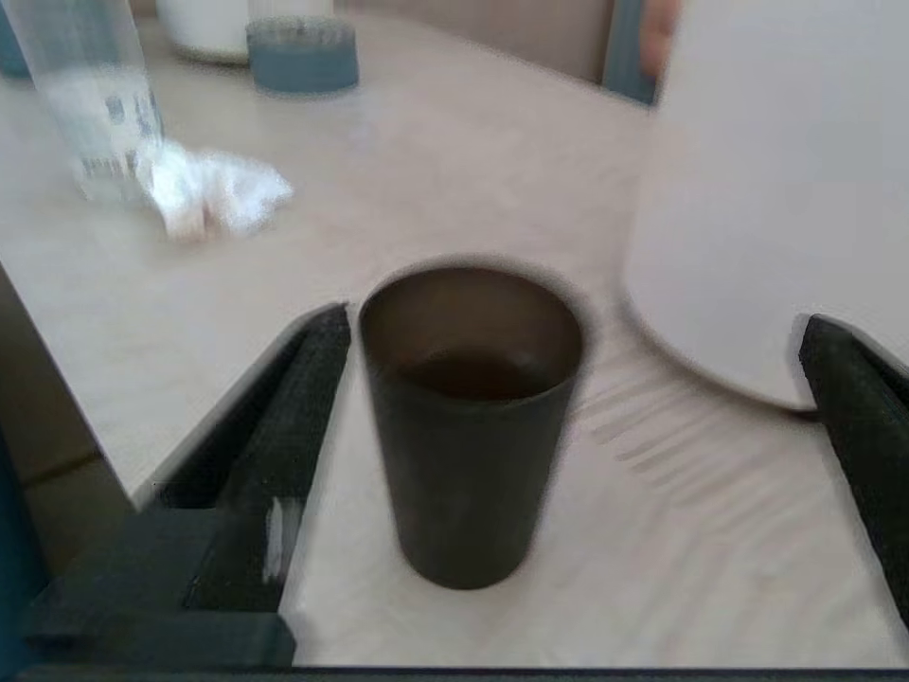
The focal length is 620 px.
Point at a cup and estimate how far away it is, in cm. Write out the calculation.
Pixel: (470, 330)
Opposite edges: (460, 264), (513, 571)
Apparent span = sqrt((513 - 460)**2 + (571 - 264)**2) = 312 px
Actual span ~ 12.6 cm
Distance = focal length * actual span / apparent span = 620 * 12.6 / 312 = 25.0 cm
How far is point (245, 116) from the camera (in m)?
0.666
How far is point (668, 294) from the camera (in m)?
0.367
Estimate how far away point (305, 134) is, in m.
0.637
